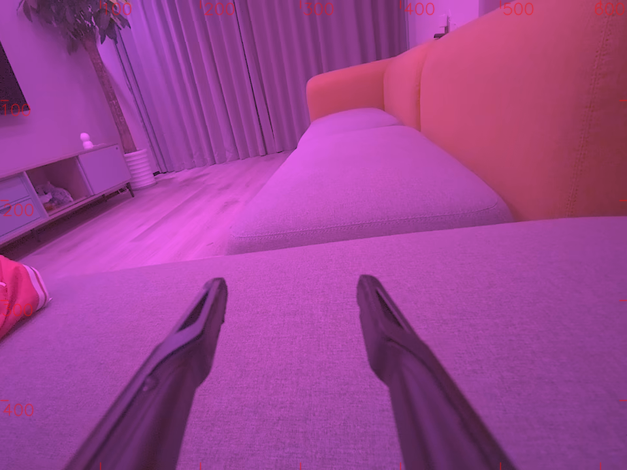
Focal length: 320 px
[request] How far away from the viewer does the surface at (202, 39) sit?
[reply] It's about 3.340m away.
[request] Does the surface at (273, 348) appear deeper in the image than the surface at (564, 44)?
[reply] No
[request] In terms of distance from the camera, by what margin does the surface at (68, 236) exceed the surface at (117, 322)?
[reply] Something like 1.780m.
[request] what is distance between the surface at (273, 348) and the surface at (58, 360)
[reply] Around 0.223m, point to point.
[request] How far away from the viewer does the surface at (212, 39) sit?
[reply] The surface at (212, 39) sits about 3.335m away.
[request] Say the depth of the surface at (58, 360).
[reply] Its depth is about 0.287m.
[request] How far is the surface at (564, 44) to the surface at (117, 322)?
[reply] roughly 0.732m
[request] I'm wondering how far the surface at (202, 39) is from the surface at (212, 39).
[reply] Best guess: 0.105m.
